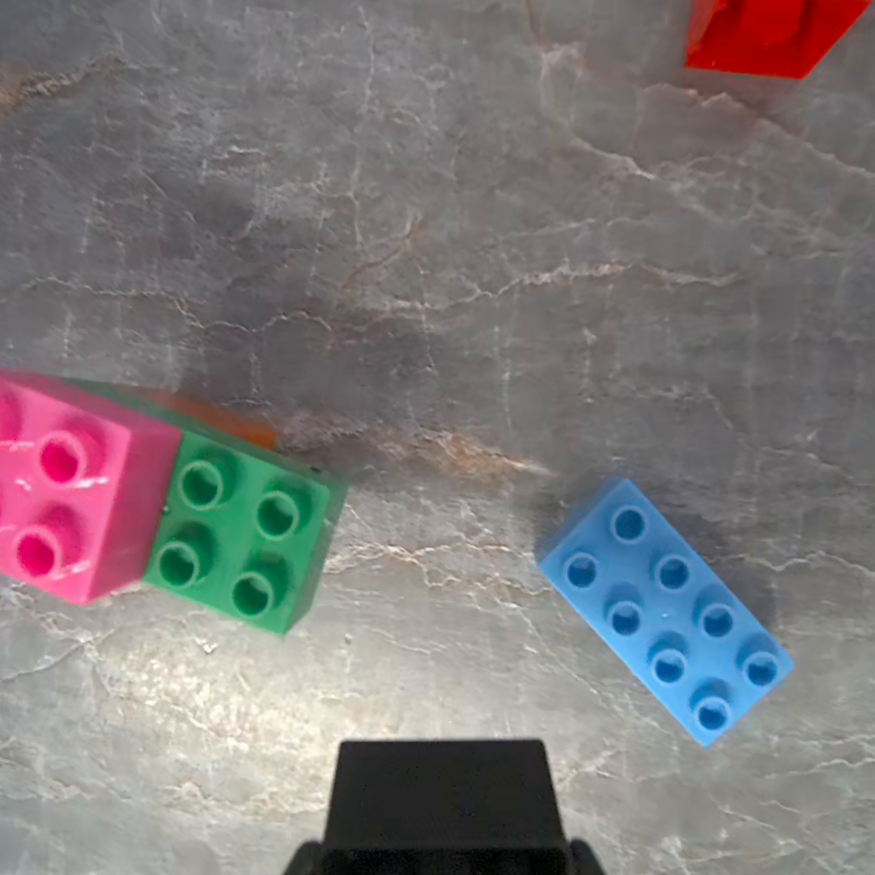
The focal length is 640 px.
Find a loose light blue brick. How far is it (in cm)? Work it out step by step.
Position in the image: (664, 609)
Opposite edges: (574, 513), (752, 708)
Size in pixels = √((752 − 574)² + (708 − 513)²) = 264 px
Physical size ≈ 6.7 cm
Depth = focal length × physical size ÷ size in pixels = 640 × 6.7 ÷ 264 = 16.2 cm
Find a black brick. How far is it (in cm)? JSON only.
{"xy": [443, 805], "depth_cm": 8.7}
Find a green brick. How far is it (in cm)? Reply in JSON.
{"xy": [243, 538], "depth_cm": 13.0}
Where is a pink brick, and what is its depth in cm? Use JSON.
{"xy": [51, 479], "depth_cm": 10.7}
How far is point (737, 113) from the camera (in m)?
0.167
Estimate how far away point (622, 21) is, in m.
0.167
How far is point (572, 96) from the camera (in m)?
0.170
